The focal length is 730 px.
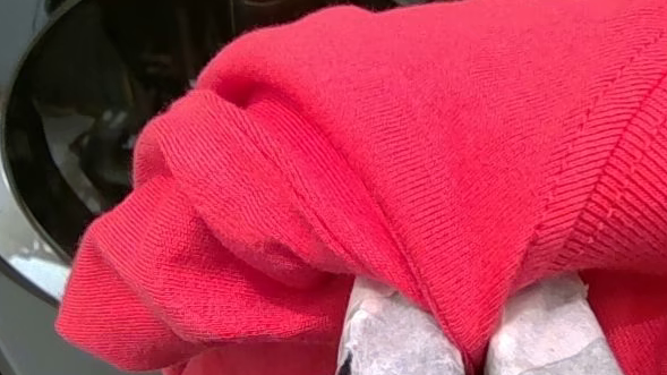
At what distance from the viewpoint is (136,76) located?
624 mm

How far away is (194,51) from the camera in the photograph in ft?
2.00

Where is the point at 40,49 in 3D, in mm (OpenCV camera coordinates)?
(-228, -107, 596)

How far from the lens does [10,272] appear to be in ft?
2.52

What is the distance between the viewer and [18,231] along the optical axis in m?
0.72

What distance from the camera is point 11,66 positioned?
603 mm

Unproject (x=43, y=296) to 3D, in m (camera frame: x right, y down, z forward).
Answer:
(-0.304, 0.115, 0.795)

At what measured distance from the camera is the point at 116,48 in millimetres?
605

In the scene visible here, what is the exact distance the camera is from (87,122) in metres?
0.65

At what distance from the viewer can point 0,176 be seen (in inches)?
26.49

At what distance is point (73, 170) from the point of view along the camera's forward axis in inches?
27.13

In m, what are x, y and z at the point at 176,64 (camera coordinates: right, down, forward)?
(-0.128, -0.101, 0.620)
